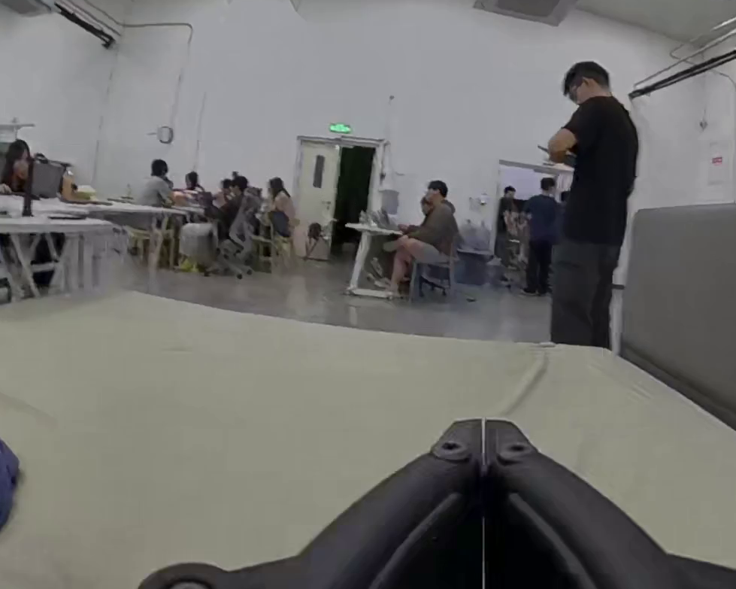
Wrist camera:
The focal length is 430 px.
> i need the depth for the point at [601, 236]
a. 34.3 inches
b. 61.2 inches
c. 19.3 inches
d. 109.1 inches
b
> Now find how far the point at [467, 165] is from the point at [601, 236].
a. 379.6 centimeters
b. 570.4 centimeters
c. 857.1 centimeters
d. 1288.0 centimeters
b
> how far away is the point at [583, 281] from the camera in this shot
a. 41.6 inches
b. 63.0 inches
b
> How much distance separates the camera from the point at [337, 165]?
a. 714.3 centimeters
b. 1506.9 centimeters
a
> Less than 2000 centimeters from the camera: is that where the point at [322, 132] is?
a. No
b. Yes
b
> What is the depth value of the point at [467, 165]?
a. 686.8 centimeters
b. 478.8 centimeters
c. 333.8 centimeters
a
